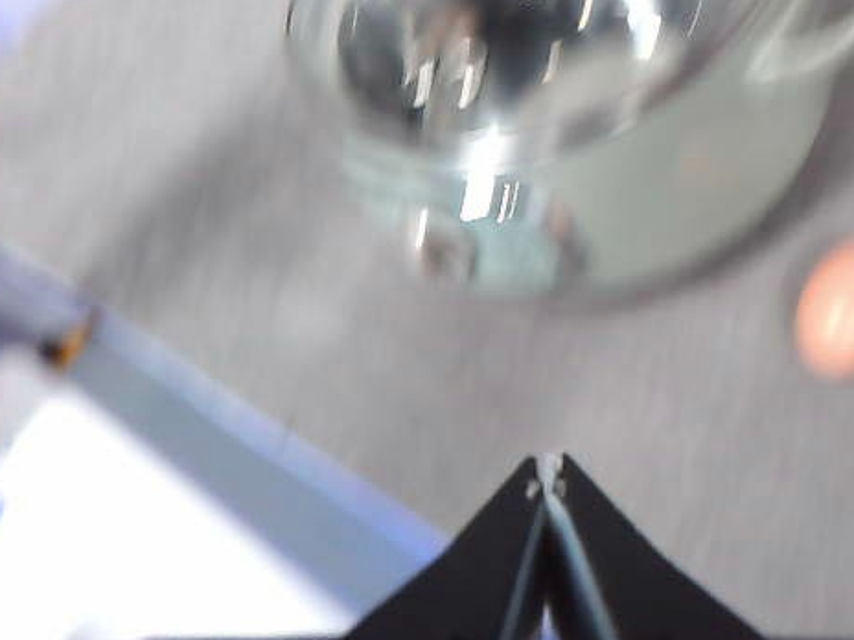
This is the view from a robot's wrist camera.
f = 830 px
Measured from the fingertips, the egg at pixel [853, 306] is 25.2 cm away.
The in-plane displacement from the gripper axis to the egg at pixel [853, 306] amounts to 12.8 cm right and 4.9 cm down.
